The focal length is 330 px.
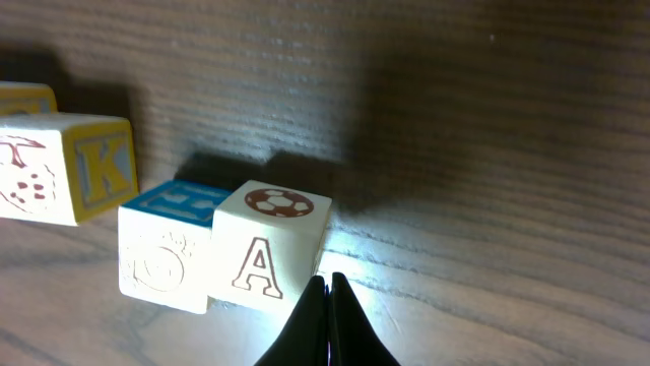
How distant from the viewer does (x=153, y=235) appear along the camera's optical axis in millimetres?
99

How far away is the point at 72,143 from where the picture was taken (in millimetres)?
97

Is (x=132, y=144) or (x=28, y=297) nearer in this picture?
(x=132, y=144)

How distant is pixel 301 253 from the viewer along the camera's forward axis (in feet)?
0.299

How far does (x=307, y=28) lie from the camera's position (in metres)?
0.102

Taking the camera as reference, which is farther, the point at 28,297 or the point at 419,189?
the point at 28,297

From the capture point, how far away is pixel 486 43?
96mm

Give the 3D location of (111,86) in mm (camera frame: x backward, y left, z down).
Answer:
(-117, 75, -34)

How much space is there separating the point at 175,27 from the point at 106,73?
3.2 cm

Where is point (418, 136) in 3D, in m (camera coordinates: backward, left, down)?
(-0.106, -0.031, -0.014)

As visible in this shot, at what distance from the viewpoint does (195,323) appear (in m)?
0.141

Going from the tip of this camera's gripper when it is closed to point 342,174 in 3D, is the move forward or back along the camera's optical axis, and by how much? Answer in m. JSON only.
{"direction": "forward", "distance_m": 0.019}

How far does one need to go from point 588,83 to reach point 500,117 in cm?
2.5

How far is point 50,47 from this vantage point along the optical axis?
11.6cm

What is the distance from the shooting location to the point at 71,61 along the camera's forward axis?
0.116 m

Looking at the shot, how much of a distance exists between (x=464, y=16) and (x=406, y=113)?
0.103 feet

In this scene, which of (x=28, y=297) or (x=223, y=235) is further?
(x=28, y=297)

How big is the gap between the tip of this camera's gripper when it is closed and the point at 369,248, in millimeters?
32

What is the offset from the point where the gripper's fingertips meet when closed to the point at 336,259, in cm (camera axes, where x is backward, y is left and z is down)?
(-2.8, -0.6, -0.6)

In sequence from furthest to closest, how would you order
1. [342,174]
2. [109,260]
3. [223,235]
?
[109,260] > [342,174] > [223,235]

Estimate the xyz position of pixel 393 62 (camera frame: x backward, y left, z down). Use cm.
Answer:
(-10.1, -2.2, -3.7)

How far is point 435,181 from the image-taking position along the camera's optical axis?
10.9 cm

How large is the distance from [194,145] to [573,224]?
131 millimetres

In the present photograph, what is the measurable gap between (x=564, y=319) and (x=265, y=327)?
0.367 ft

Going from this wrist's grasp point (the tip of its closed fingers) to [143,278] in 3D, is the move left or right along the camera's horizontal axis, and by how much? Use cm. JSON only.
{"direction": "left", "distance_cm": 5.7}

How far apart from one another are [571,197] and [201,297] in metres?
0.122

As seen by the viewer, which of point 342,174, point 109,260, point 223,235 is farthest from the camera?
point 109,260
